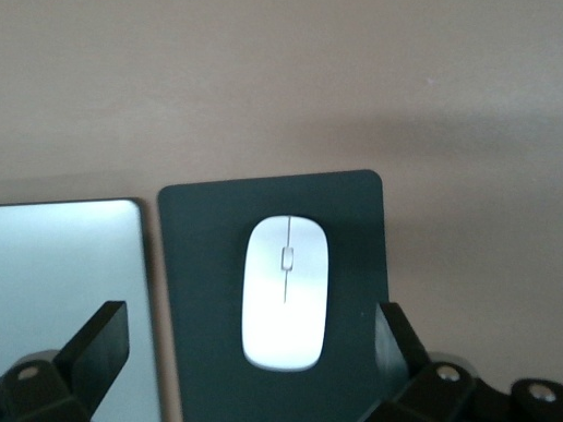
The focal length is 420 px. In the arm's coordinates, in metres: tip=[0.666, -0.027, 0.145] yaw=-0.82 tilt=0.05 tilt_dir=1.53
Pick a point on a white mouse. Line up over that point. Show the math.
White mouse: at (286, 279)
Spot straight below the gripper: (270, 244)
Offset right in the picture ≈ 0.011 m
Offset up in the picture ≈ -0.024 m
Picture right, in the arm's axes = (cos(yaw), sin(yaw)) = (cos(-0.82), sin(-0.82)) = (0.682, -0.731)
Picture up, in the arm's axes = (-sin(yaw), cos(yaw)) = (0.731, 0.682)
Move = offset right × picture right + offset up × picture up = 0.011 × (0.682, -0.731) + (-0.024) × (0.731, 0.682) = (-0.010, -0.024) m
New position = tip + move = (0.666, -0.027) + (-0.010, -0.024) = (0.656, -0.051) m
Length of the move = √((-0.010)² + (-0.024)²) = 0.026 m
Lined up already (within 0.02 m)? 0.026 ≥ 0.02, so no
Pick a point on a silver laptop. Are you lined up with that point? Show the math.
Silver laptop: at (34, 279)
Spot straight below the gripper: (270, 244)
Offset right in the picture ≈ -0.174 m
Offset up in the picture ≈ -0.027 m
Picture right, in the arm's axes = (cos(yaw), sin(yaw)) = (cos(-0.82), sin(-0.82)) = (0.682, -0.731)
Picture up, in the arm's axes = (-sin(yaw), cos(yaw)) = (0.731, 0.682)
Move = offset right × picture right + offset up × picture up = -0.174 × (0.682, -0.731) + (-0.027) × (0.731, 0.682) = (-0.138, 0.109) m
New position = tip + move = (0.666, -0.027) + (-0.138, 0.109) = (0.528, 0.082) m
Length of the move = √((-0.138)² + 0.109²) = 0.176 m
Lined up (within 0.02 m)? 0.176 ≥ 0.02, so no
